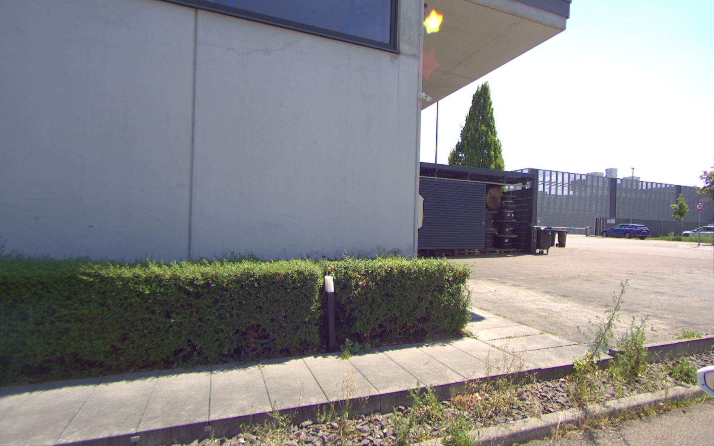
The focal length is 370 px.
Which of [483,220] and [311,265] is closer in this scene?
[311,265]

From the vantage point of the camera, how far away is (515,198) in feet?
57.3

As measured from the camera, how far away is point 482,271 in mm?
9993

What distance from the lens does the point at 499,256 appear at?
1479 centimetres

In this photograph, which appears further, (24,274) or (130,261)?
(130,261)

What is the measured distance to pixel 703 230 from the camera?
126 feet

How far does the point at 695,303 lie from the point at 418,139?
572 centimetres

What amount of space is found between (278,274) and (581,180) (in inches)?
2541

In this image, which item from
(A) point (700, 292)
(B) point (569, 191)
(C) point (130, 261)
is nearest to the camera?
(C) point (130, 261)

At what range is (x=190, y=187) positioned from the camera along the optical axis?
14.0 ft

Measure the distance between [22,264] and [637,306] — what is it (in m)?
8.07

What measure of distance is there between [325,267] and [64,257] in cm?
272

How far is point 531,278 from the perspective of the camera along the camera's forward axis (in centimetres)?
898

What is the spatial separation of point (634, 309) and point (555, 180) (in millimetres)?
55451

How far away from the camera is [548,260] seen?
44.0 feet

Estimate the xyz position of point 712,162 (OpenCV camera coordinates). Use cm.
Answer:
(2749, -471, 2852)

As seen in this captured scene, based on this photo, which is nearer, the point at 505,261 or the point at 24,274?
the point at 24,274

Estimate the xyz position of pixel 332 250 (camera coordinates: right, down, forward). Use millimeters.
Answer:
(-364, 317, 4932)

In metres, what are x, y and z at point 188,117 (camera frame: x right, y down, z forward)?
(-1.99, -1.21, 4.27)

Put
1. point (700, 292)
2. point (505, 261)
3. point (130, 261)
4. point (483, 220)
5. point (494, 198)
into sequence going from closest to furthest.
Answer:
point (130, 261) → point (700, 292) → point (505, 261) → point (483, 220) → point (494, 198)

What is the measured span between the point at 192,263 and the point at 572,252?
1684 centimetres

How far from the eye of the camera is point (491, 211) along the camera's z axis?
17.6 meters

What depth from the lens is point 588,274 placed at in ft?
32.5
